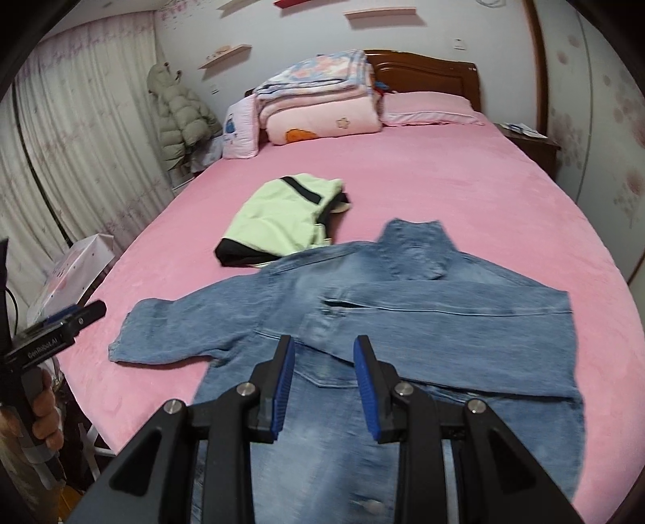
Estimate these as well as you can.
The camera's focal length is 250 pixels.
Tell me how far it is between pixel (244, 74) and the fuzzy pink bed cover @ (463, 194). 78.9 inches
am i right that the fuzzy pink bed cover @ (463, 194) is further from camera than pixel (410, 377)
Return a boolean. true
Looking at this photo, would you say pixel (359, 431) is nearer to the camera than pixel (309, 319)? Return a boolean. true
Say the depth of pixel (433, 165). 27.9 inches
Which is closer to where the photo was taken from, pixel (300, 236) or pixel (244, 74)? pixel (300, 236)
What distance is pixel (200, 108) from the camera at? 57.2 inches
